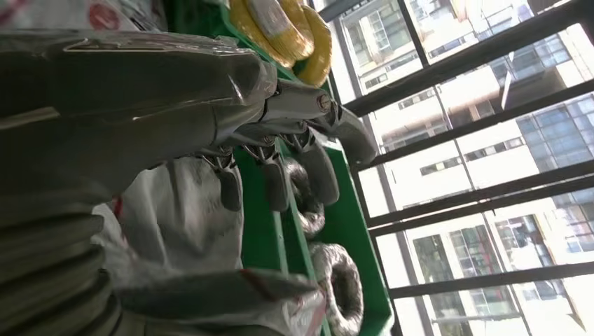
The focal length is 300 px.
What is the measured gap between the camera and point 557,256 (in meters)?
2.411

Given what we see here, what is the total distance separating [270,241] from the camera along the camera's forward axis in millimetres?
401

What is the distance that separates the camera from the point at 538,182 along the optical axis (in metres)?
2.553

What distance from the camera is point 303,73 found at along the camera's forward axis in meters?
0.757

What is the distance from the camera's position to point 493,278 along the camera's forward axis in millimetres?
2731

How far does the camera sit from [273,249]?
395 mm

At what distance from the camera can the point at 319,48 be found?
75.4cm

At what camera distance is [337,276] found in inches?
22.65

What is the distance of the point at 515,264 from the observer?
2616 mm
